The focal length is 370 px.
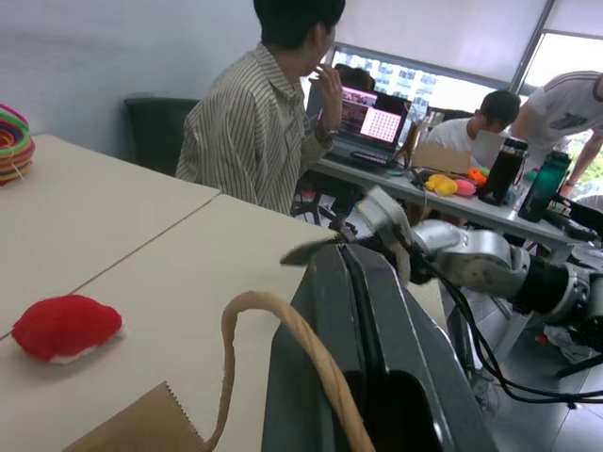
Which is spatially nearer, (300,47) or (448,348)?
(448,348)

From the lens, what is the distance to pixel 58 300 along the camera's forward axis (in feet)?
1.012

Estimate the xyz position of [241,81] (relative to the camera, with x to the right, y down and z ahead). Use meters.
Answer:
(-0.132, -0.329, 0.836)

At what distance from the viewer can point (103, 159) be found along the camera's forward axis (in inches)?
30.35

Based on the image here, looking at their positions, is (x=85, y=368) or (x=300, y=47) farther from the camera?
(x=300, y=47)

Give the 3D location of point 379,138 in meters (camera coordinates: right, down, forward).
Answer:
(0.304, -0.337, 1.421)

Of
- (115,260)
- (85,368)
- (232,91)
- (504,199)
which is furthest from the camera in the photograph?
(504,199)

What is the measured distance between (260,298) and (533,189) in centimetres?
125.8

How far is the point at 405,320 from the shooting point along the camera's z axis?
6.5 centimetres

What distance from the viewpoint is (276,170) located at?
0.963 m

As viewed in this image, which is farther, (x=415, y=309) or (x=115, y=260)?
(x=115, y=260)

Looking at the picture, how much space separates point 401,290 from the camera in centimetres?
7.3

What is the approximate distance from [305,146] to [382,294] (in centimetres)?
105.7

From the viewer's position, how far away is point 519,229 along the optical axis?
107.6cm

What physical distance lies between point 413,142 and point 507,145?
1.056 ft

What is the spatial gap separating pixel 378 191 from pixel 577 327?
0.256m

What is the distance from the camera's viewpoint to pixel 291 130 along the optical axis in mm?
976

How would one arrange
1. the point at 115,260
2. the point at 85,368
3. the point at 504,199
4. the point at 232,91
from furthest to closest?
1. the point at 504,199
2. the point at 232,91
3. the point at 115,260
4. the point at 85,368

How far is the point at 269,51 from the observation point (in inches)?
34.71

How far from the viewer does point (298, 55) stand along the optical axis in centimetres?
88.2

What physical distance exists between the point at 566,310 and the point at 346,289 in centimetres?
42.1

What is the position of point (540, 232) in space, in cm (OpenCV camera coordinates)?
(69.8, 1.7, 106.2)

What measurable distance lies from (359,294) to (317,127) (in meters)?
1.026
